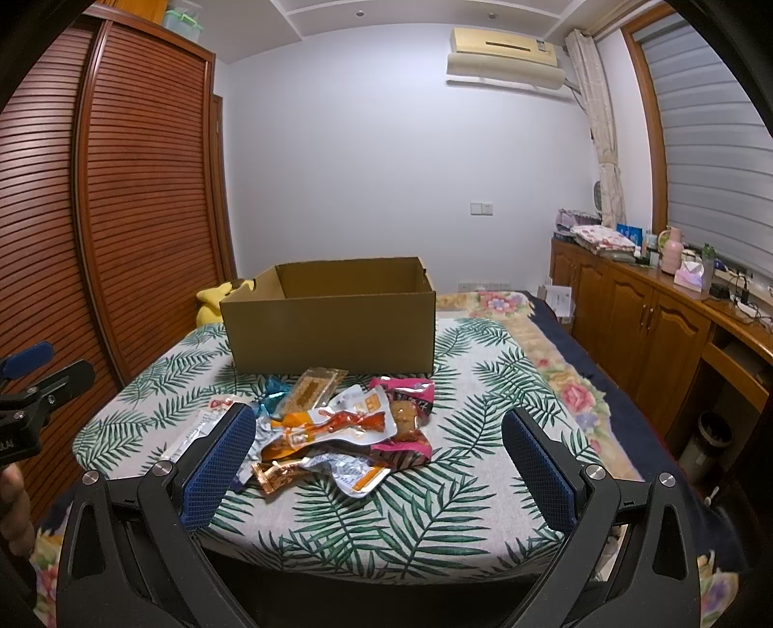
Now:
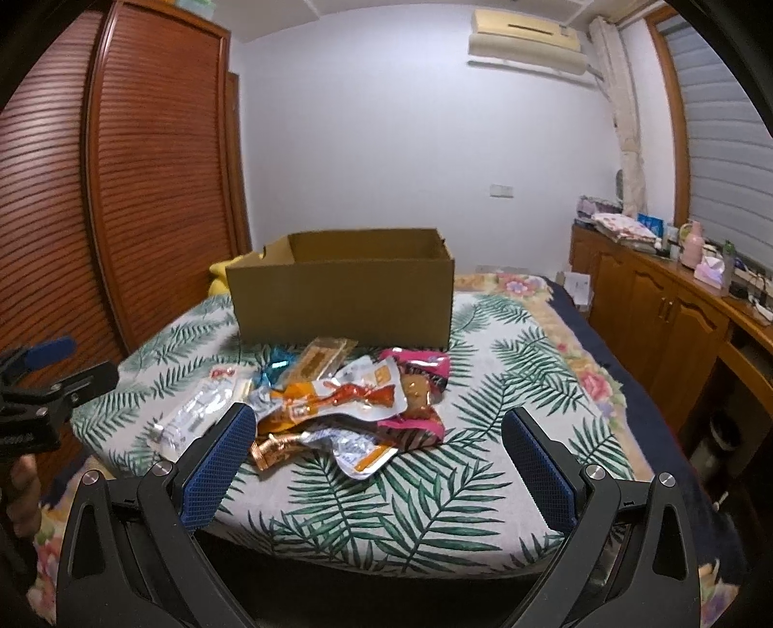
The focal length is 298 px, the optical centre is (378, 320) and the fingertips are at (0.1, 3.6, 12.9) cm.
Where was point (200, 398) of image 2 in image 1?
[203, 429]
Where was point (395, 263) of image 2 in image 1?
[381, 297]
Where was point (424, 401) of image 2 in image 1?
[412, 425]
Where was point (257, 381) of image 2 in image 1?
[256, 411]
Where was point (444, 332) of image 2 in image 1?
[428, 358]
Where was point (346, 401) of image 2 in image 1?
[340, 428]
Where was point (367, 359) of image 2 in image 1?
[358, 388]
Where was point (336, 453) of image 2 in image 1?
[335, 476]
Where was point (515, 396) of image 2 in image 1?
[497, 415]
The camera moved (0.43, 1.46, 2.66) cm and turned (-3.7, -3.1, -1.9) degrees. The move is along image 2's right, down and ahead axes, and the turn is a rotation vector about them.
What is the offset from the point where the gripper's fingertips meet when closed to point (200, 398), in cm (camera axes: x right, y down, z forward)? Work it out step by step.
Same point in image 1: (203, 429)
Lens distortion: too large to triangulate
Depth ≈ 28.7 cm
Right of the camera ≈ -20.2 cm
Down from the camera ≈ 8.9 cm
From the fingertips = (right, down, depth) - fingertips = (-20.2, 8.9, 28.7) - (0.1, 3.6, 12.9) = (-20.3, 5.3, 15.8) cm
Would the fingertips close on that exact spot? no
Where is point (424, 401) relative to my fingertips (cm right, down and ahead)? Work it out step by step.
Same point in image 1: (412, 425)
Lens distortion: small
Corrected for the turn = (412, 425) rotated by (3.7, 3.1, 1.9) degrees = (424, 406)
Disparity in y = 406 - 401 = 5 px, too small to triangulate
Depth ≈ 25.9 cm
Right of the camera ≈ 4.2 cm
Down from the camera ≈ 7.3 cm
From the fingertips = (right, down, depth) - fingertips = (4.2, 7.3, 25.9) - (0.1, 3.6, 12.9) = (4.1, 3.7, 13.0) cm
Would the fingertips close on that exact spot? no
